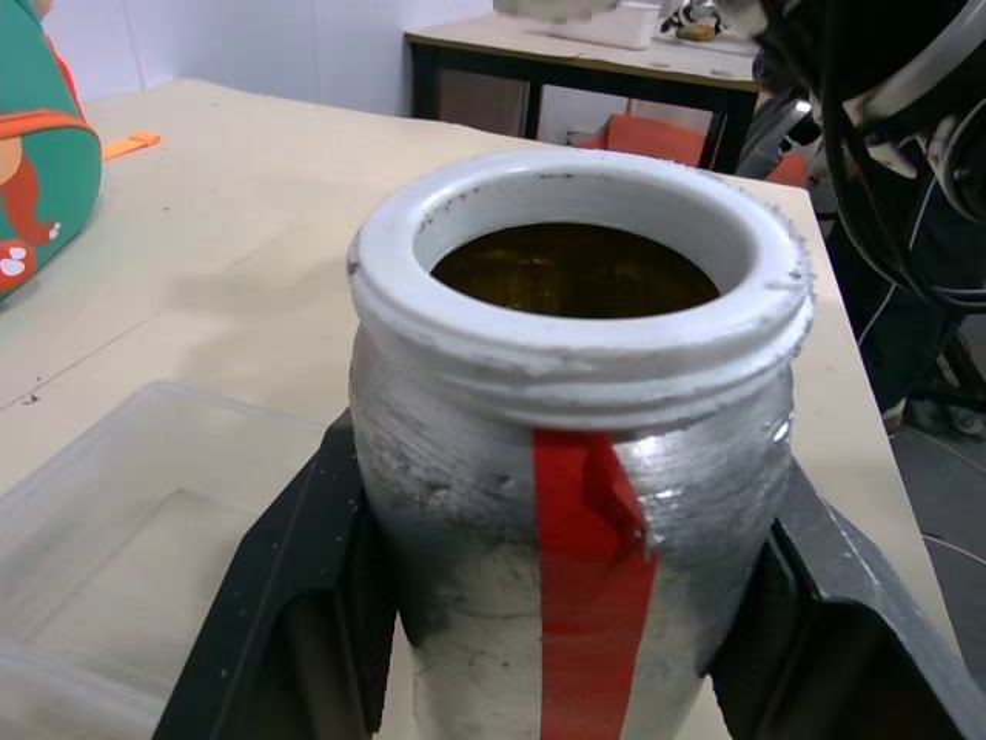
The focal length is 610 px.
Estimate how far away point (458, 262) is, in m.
0.069
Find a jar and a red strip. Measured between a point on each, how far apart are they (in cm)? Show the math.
Jar: pixel (467, 386), depth ~ 5.2 cm
Red strip: pixel (583, 651), depth ~ 6.1 cm
Offset in the image plane ~ 2.9 cm
Depth offset = 6.1 - 5.2 = 0.9 cm
Distance = sqrt(offset in the image plane**2 + depth offset**2) = sqrt(2.9**2 + 0.9**2) = 3.0 cm
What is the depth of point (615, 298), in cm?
7.4
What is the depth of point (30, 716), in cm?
16.6
